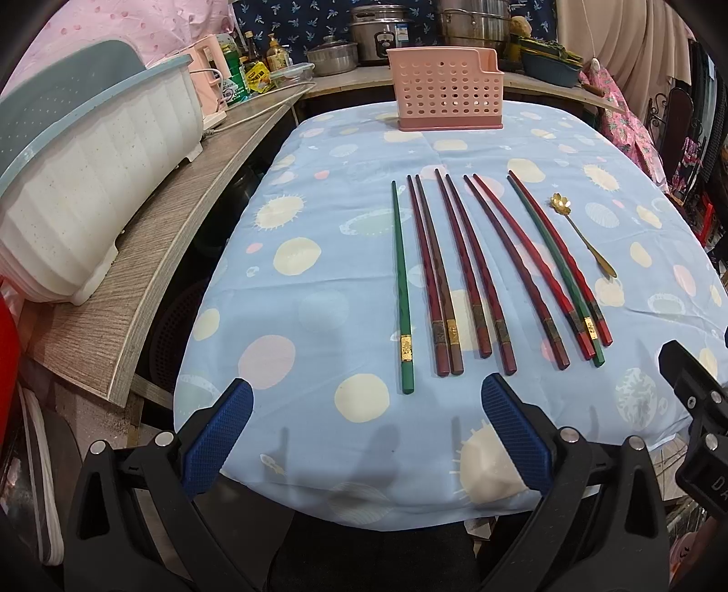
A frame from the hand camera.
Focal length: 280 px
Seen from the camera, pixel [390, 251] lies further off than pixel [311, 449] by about 9 centimeters.
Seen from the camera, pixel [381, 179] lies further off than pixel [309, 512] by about 18 centimeters.
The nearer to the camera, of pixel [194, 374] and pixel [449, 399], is pixel [449, 399].
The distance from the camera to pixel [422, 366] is 18 centimeters.
